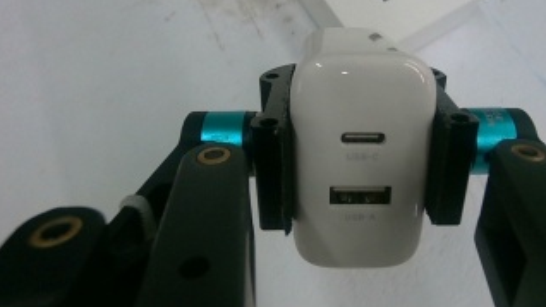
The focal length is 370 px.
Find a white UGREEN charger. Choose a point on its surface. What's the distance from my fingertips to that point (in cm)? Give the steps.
Where the fingertips would meet: pixel (348, 138), depth ≈ 11.2 cm
White UGREEN charger: pixel (363, 86), depth ≈ 8.3 cm
Ahead = object depth - fingertip depth = 8.3 - 11.2 = -2.9 cm
Right of the fingertips ≈ 0.1 cm
Down from the fingertips ≈ -1.3 cm
Distance = √(ahead² + right² + down²) = √((-2.9)² + 0.1² + (-1.3)²) = 3.2 cm
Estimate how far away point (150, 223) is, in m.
0.069
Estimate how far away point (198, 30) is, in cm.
21.2
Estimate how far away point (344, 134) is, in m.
0.086
